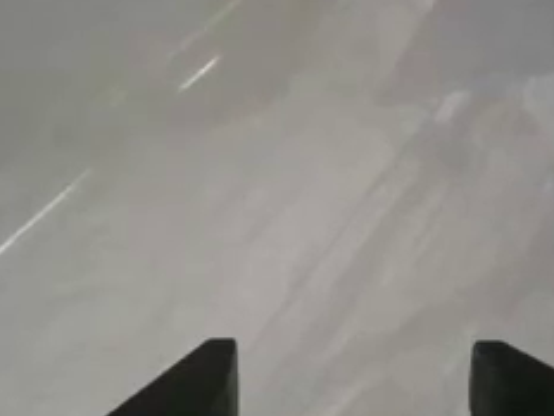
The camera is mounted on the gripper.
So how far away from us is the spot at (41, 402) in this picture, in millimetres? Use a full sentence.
In this image, the depth of the spot at (41, 402) is roughly 275 millimetres.

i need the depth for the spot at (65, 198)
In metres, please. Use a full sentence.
The camera sees the spot at (65, 198) at a depth of 0.309 metres.

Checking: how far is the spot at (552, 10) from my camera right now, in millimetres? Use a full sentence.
In this image, the depth of the spot at (552, 10) is roughly 489 millimetres.

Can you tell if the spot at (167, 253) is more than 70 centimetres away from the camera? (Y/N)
N

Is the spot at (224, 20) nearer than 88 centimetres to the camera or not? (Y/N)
Y

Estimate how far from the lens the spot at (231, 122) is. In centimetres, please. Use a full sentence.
The range from the camera to the spot at (231, 122) is 35.4 centimetres.

